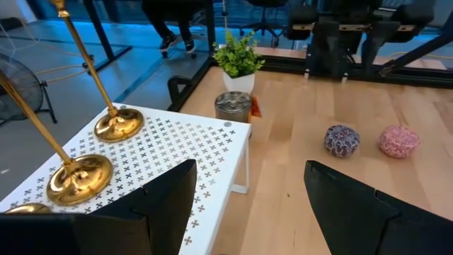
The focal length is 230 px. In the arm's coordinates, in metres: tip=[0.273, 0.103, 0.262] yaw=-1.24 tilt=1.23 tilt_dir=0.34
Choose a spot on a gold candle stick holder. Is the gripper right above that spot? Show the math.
Gold candle stick holder: pixel (117, 127)
Where the gripper would land: below the image
Offset right in the image ≈ -0.165 m
Offset up in the image ≈ 0.168 m
Image right, in the arm's axes = (cos(yaw), sin(yaw)) = (cos(-1.24), sin(-1.24)) = (0.325, -0.946)
Image up, in the arm's axes = (-sin(yaw), cos(yaw)) = (0.946, 0.325)
Move = offset right × image right + offset up × image up = -0.165 × (0.325, -0.946) + 0.168 × (0.946, 0.325) = (0.105, 0.211) m
Goal = tip + move = (0.273, 0.103) + (0.105, 0.211) = (0.378, 0.314) m
Length of the move = √(0.105² + 0.211²) = 0.236 m
Lined up (within 0.02 m)? 0.236 ≥ 0.02, so no
